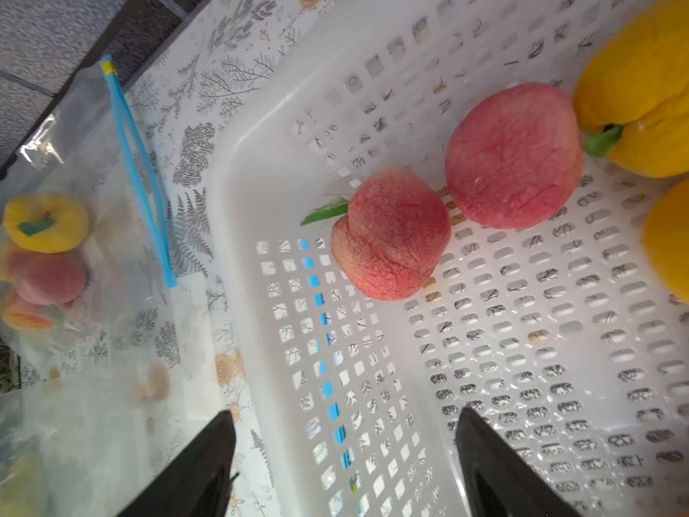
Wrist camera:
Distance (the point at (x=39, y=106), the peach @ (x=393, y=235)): 0.55 meters
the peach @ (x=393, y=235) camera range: 0.14 meters
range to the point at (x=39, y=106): 0.40 meters
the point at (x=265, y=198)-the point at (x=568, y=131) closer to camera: the point at (x=568, y=131)
